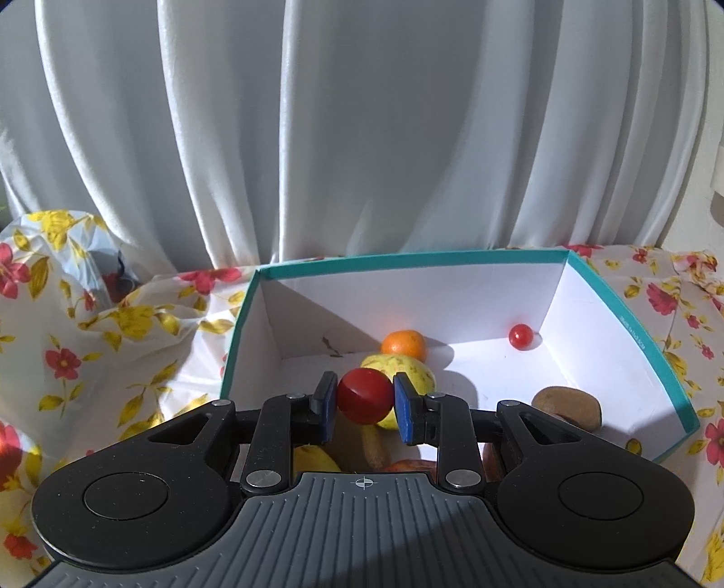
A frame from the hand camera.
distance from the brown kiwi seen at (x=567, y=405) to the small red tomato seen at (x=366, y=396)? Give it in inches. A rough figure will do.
8 inches
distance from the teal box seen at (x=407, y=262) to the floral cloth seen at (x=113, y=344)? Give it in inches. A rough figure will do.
13 inches
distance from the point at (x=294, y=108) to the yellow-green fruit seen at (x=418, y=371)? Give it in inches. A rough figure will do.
11 inches
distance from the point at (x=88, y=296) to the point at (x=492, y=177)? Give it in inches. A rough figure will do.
21 inches
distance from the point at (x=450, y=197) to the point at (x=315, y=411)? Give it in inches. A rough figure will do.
15 inches
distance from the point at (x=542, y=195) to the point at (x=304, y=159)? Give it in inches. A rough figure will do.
13 inches
